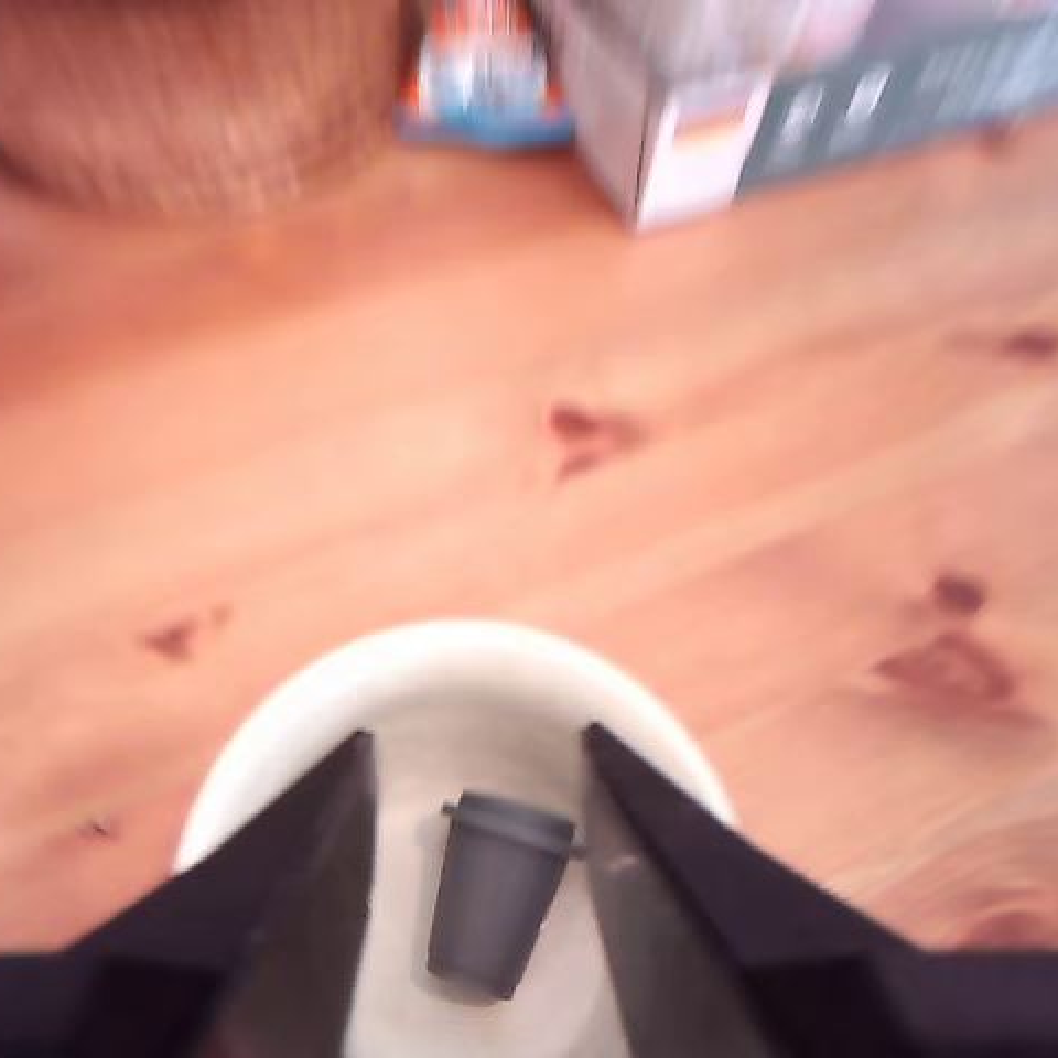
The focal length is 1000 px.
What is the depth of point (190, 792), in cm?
25.6
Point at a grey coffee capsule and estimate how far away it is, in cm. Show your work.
Position in the image: (499, 893)
Edge pixels: (439, 977), (525, 805)
Apparent size = sqrt((525 - 439)**2 + (977 - 805)**2) = 192 px
Real size ~ 4.2 cm
Distance = focal length * real size / apparent size = 1000 * 4.2 / 192 = 21.9 cm
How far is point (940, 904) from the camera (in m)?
0.243
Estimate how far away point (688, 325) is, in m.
0.322
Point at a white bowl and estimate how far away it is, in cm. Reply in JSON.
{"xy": [274, 739], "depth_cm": 20.4}
